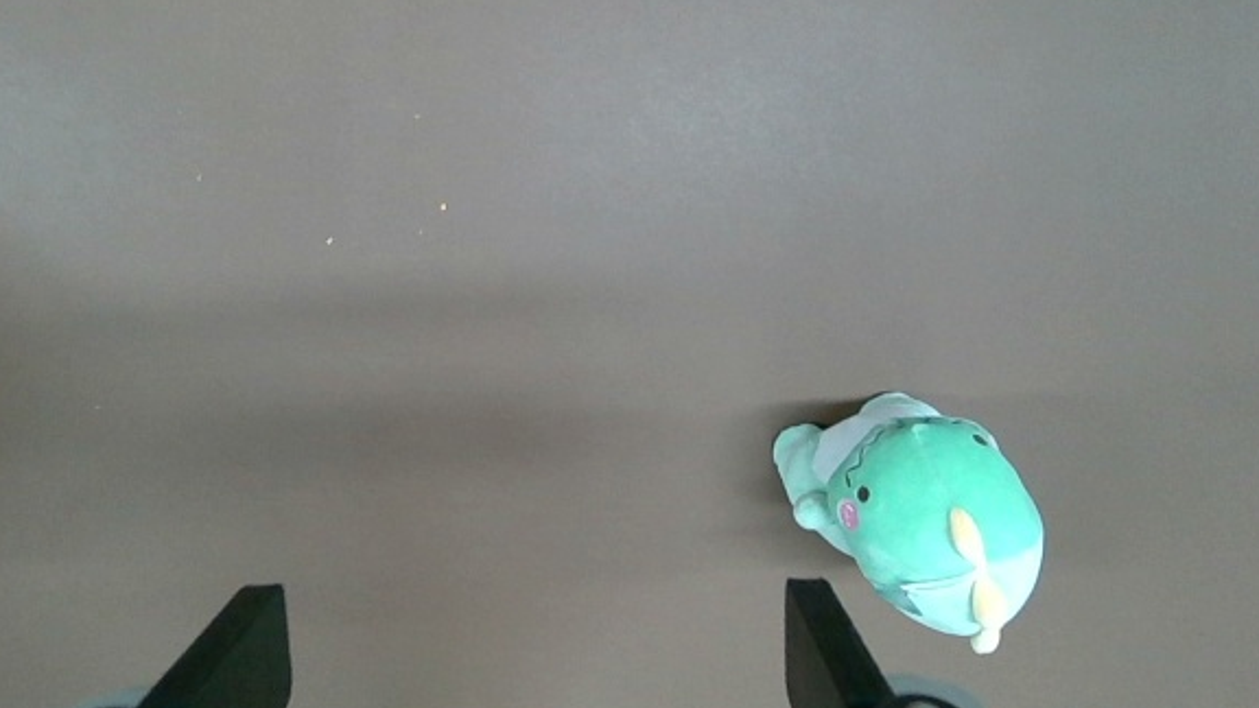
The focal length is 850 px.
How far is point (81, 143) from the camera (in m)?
0.573
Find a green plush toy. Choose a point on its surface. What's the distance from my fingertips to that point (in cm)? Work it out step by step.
Where the fingertips would meet: pixel (537, 597), depth ~ 16.4 cm
Green plush toy: pixel (910, 488), depth ~ 42.4 cm
Forward = object depth - fingertip depth = 42.4 - 16.4 = 26.0 cm
Right of the fingertips ~ 17.0 cm
Down from the fingertips ~ 4.0 cm
Total distance = sqrt(forward**2 + right**2 + down**2) = sqrt(26.0**2 + 17.0**2 + 4.0**2) = 31.3 cm
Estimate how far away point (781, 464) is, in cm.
57.4
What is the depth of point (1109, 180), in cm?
57.1
